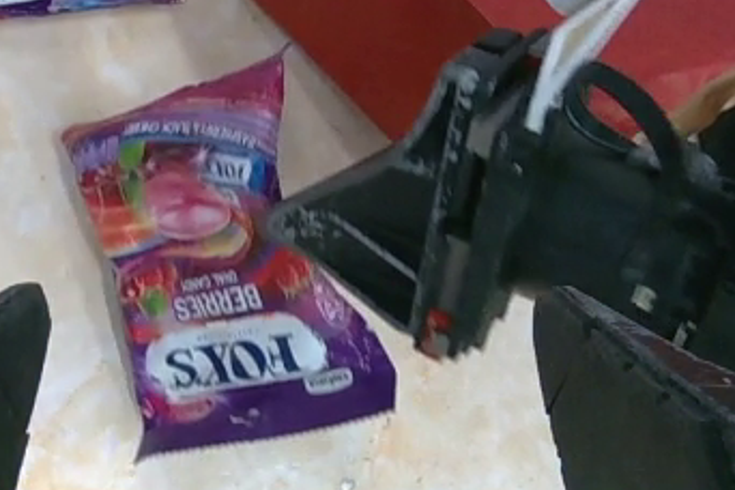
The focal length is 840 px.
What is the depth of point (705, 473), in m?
0.088
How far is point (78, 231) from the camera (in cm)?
42.7
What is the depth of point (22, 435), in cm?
13.9
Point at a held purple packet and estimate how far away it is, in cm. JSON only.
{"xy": [222, 276], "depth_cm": 38.5}
